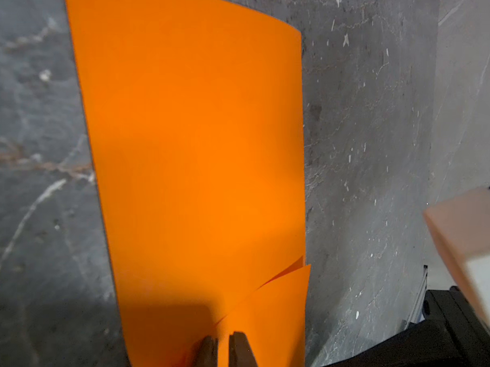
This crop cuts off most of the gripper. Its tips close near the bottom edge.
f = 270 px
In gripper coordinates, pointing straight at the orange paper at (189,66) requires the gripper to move up.
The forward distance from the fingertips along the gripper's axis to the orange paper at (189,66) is 2.9 cm.
